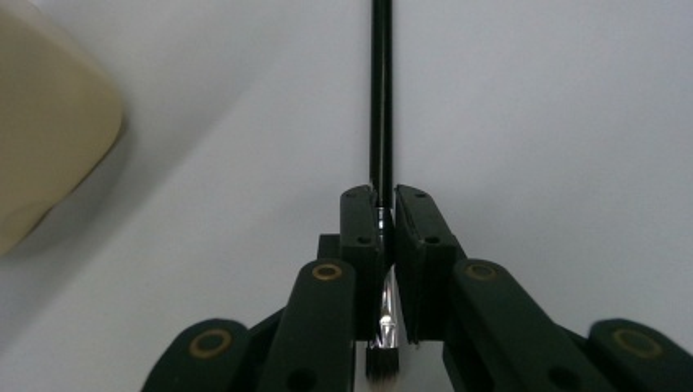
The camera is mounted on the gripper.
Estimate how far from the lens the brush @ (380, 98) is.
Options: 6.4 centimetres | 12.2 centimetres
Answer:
12.2 centimetres
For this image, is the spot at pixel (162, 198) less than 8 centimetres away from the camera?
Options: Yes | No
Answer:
No
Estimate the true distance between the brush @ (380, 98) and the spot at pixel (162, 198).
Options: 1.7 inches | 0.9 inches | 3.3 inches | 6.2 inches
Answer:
3.3 inches
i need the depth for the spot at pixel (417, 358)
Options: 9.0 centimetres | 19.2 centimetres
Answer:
9.0 centimetres
